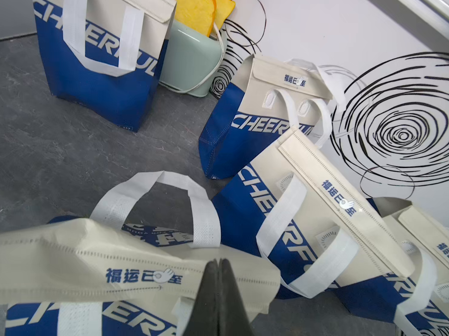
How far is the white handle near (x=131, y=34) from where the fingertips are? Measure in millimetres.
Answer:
Looks like 306 millimetres.
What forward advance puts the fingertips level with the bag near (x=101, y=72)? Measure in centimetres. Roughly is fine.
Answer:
Still 26 centimetres.
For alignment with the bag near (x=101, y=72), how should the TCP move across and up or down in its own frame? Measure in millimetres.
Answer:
Go 178 millimetres to the left and 56 millimetres up.
